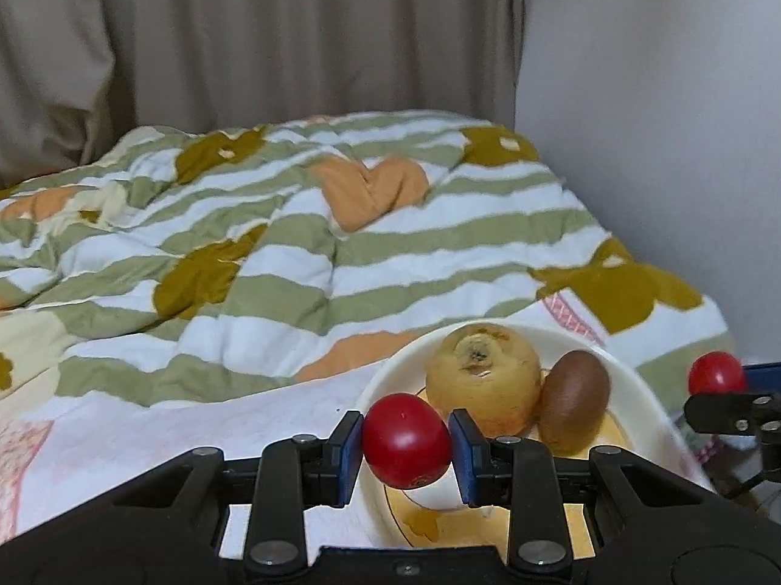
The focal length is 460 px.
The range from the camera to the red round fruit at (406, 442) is 13.7 cm.
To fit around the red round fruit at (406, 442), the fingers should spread 2.8 cm.
